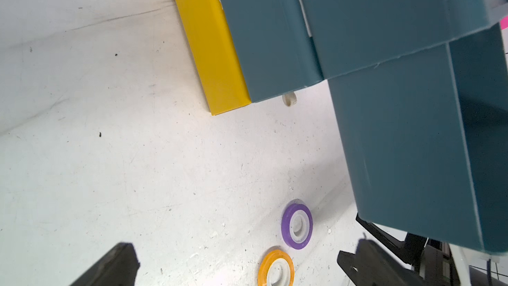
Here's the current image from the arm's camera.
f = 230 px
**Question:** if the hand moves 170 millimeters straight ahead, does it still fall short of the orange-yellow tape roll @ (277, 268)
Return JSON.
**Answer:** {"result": false}

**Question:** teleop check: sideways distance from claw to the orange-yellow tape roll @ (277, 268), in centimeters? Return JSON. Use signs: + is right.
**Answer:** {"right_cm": 5.4}

